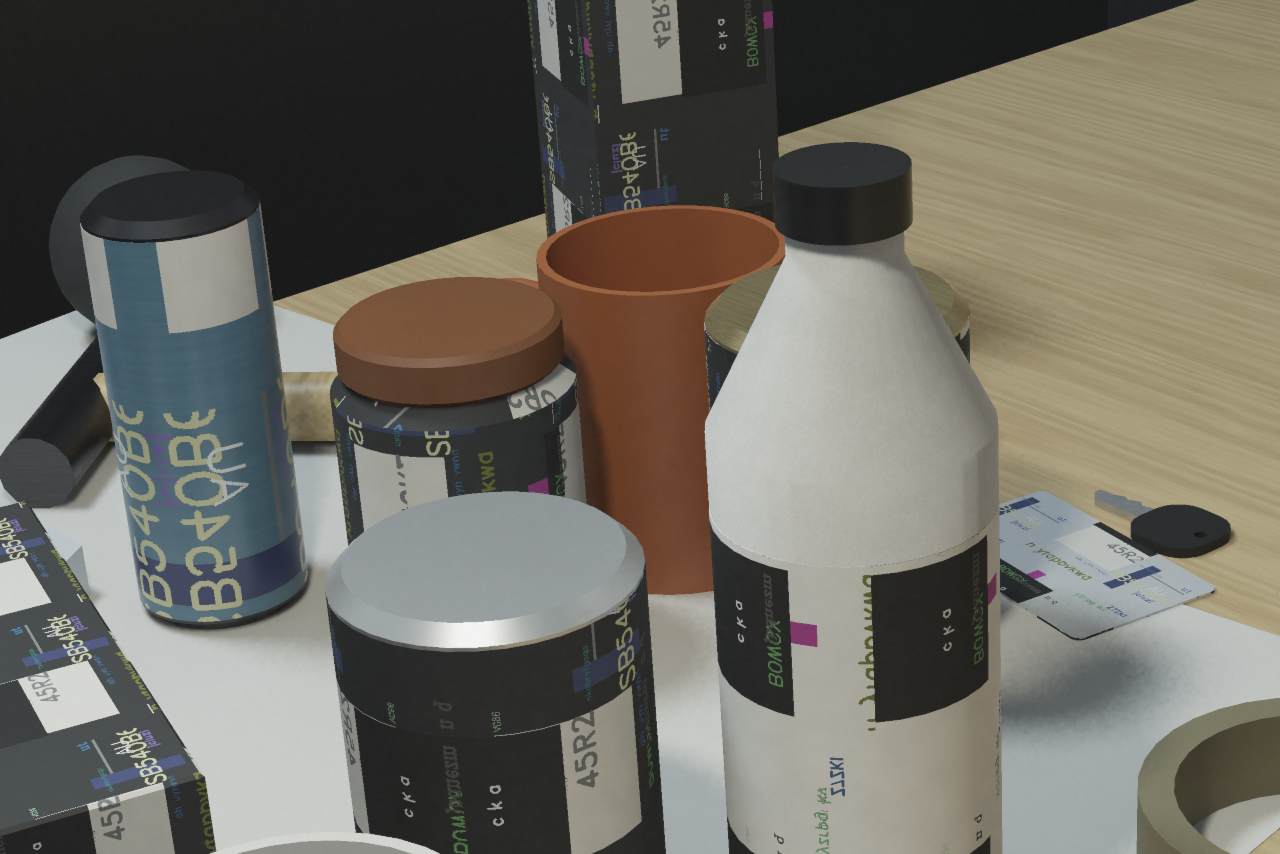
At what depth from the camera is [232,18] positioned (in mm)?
1346

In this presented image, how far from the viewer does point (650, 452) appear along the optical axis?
80.4cm

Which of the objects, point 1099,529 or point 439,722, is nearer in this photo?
point 439,722

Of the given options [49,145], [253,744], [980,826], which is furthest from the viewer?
[49,145]

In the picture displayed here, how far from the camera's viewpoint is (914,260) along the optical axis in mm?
1073

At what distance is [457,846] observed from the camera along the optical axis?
604 mm

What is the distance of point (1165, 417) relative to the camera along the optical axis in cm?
92.0

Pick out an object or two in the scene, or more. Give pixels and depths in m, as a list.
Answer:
- key (1169, 526): 0.838 m
- can (196, 396): 0.786 m

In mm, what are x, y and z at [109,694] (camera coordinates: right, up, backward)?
(-117, -59, -586)

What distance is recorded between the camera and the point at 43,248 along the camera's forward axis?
131.5 centimetres

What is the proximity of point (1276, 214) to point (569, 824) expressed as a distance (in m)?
0.590

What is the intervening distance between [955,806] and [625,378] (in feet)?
0.744

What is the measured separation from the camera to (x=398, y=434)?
2.438ft

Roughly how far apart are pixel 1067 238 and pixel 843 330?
1.754 feet

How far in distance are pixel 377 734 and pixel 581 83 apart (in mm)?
390

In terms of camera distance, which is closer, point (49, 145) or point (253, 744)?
point (253, 744)

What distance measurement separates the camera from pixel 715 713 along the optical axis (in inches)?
29.79

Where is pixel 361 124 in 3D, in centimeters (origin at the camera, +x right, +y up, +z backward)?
(-14.8, 16.1, -141.4)
